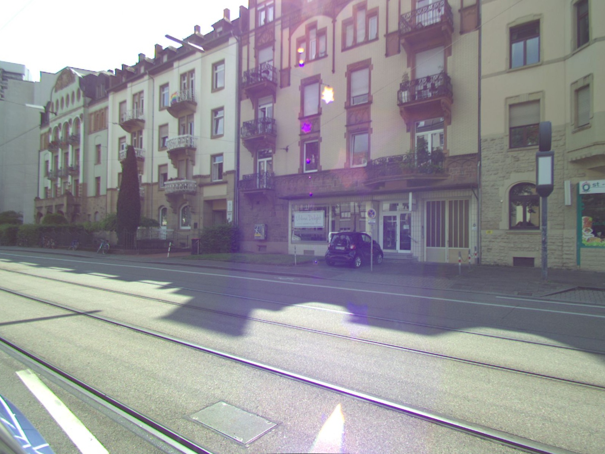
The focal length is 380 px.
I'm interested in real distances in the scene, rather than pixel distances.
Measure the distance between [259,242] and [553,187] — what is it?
58.5ft

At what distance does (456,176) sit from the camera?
58.7 ft

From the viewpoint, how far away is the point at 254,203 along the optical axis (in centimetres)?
2633

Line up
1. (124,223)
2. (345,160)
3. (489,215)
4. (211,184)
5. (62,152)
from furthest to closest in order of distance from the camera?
(62,152) > (211,184) > (124,223) > (345,160) > (489,215)

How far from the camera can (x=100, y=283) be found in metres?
11.4

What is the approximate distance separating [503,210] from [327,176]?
384 inches

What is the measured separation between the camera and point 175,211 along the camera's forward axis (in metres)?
31.4

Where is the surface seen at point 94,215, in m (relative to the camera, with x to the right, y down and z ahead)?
(-22.66, -1.20, 41.54)

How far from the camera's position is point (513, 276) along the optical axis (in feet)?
44.6

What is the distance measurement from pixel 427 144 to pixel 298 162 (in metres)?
7.97

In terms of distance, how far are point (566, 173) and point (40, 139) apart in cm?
6634

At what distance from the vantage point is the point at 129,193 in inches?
1050

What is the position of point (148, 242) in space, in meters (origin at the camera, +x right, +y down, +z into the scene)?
(-13.90, 1.35, 34.29)

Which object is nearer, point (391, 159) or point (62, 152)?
point (391, 159)

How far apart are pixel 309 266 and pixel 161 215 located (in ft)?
68.6

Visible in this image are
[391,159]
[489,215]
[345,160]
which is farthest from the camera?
[345,160]

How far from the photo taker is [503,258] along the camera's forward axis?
16.5 meters

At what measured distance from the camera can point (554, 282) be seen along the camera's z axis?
12.0 meters

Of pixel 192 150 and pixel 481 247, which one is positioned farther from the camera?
pixel 192 150

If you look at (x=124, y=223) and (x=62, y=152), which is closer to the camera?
(x=124, y=223)

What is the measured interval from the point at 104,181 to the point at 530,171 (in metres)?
39.2

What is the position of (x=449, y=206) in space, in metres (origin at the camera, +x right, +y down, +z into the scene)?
(7.20, -0.99, 18.30)

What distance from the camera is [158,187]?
3413 cm
